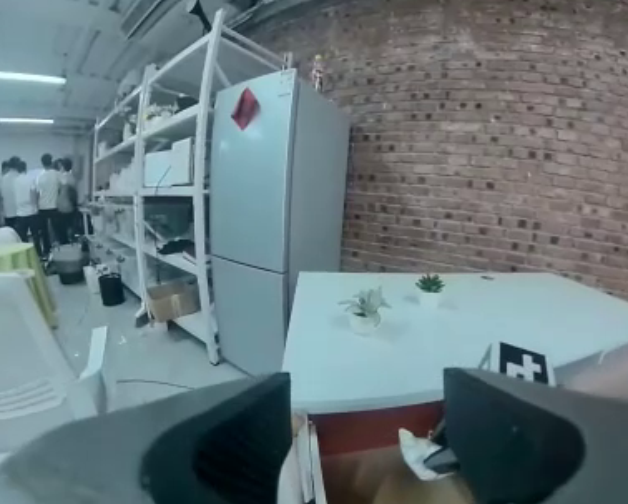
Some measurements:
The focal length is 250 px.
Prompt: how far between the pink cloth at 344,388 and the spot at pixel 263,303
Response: I can't see the pink cloth here.

Prompt: Estimate the camera's range to the fridge.
Response: Approx. 101.2 centimetres.

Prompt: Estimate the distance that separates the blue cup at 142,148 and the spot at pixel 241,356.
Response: I don't see a blue cup.

